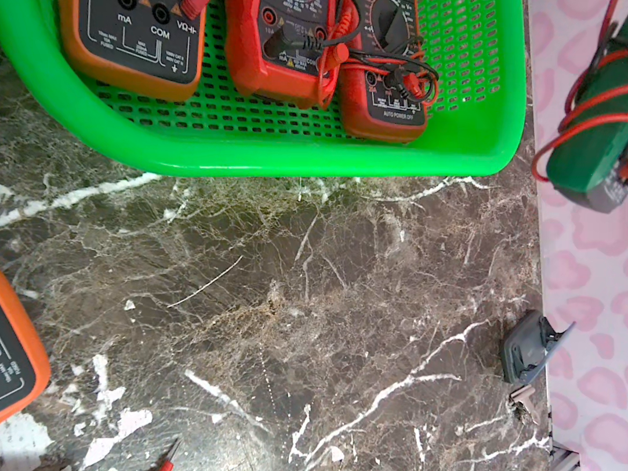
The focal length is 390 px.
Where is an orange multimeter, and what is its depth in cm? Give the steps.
Pixel: (133, 39)
Edges: (60, 22), (204, 22)
Apparent span = 204 - 60 = 144 px
Real span ≈ 7.9 cm
Depth = focal length · real span / apparent span = 390 · 7.9 / 144 = 21.4 cm
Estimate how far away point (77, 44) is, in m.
0.20
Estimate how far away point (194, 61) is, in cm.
23.6
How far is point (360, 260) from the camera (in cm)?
36.4
